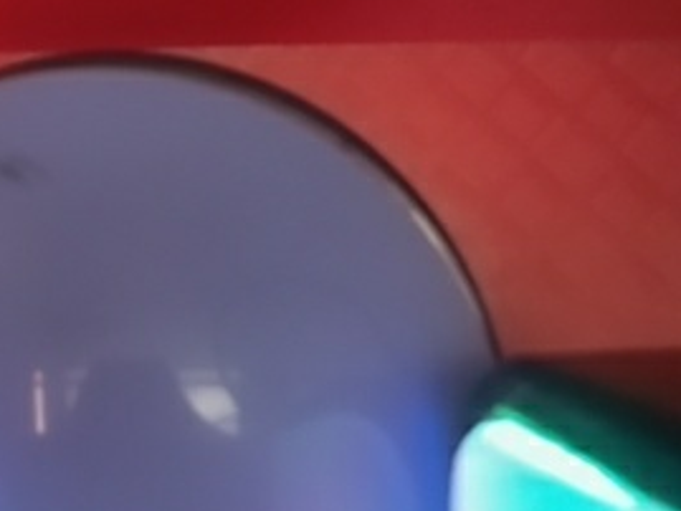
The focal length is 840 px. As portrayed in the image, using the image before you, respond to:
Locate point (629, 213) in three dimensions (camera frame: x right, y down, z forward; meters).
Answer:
(0.036, -0.005, 0.112)

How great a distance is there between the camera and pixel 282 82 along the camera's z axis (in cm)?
10.6

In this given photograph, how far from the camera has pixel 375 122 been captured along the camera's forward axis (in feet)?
0.353

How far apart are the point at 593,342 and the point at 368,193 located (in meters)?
0.047

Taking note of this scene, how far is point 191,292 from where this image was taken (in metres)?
0.071

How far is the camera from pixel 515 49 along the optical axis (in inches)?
4.38

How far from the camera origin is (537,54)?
0.112 metres

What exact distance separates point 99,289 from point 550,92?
0.219 ft

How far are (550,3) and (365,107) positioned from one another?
0.026 m

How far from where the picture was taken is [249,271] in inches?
2.85

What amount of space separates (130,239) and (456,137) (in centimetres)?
5.2

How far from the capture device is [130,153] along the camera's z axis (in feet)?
0.231

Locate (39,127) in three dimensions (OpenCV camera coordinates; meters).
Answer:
(-0.026, -0.011, 0.069)

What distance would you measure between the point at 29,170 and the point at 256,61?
0.044m

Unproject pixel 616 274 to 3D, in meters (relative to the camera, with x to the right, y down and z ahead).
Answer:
(0.034, 0.002, 0.111)

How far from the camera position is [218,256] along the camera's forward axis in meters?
0.072

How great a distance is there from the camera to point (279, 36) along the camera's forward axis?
10.5 cm
